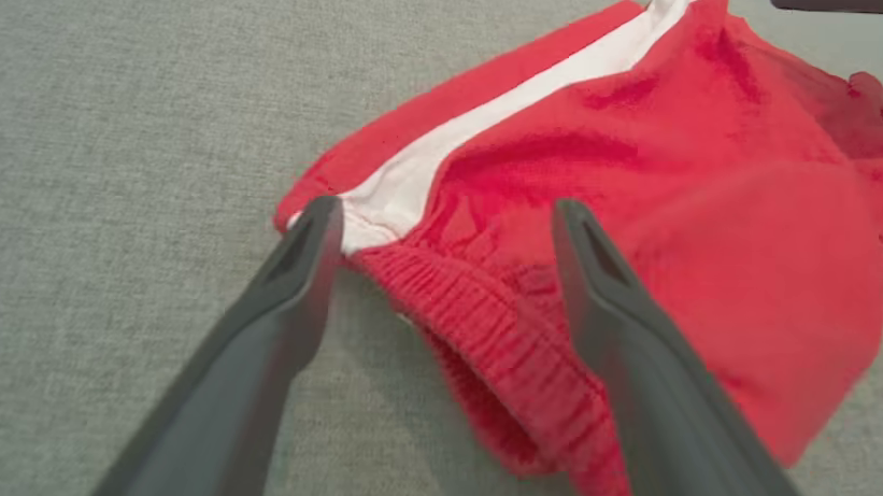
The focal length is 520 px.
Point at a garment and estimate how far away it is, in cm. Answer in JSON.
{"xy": [735, 159], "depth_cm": 21.6}
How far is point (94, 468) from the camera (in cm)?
11.3
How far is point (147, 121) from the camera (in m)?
0.174
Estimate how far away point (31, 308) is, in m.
0.130
